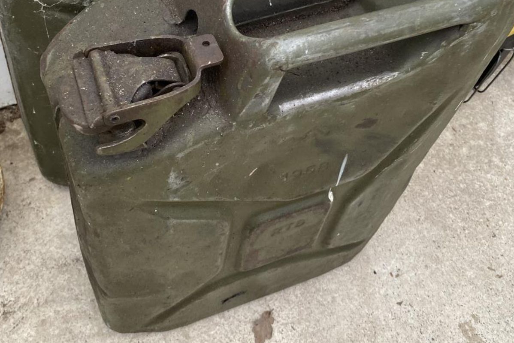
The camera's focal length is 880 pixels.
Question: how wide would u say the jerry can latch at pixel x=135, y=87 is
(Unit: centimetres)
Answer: 7.0 cm or so.

